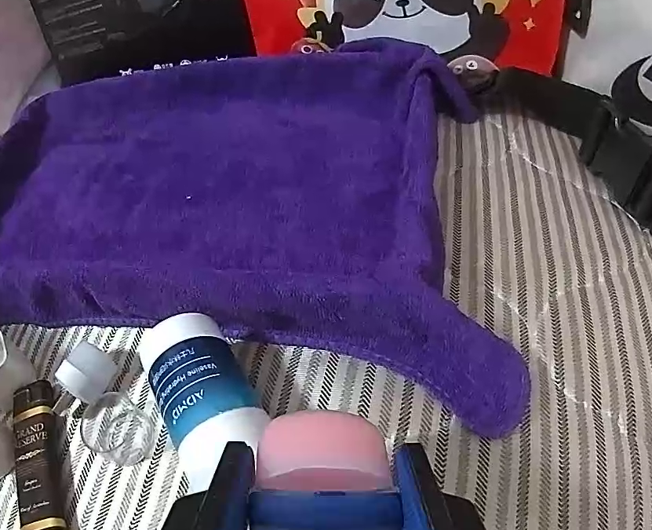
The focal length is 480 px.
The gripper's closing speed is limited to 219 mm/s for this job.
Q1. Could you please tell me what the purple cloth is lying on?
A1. The purple cloth is lying on a striped, quilted fabric.

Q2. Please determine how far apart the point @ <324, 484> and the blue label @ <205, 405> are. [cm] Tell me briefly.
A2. Roughly 6.4 cm in a straight line.

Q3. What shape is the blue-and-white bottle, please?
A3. Cylindrical

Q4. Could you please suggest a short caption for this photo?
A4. Purple cloth and bottles on striped bedding

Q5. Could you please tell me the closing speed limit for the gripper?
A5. 219 mm/s

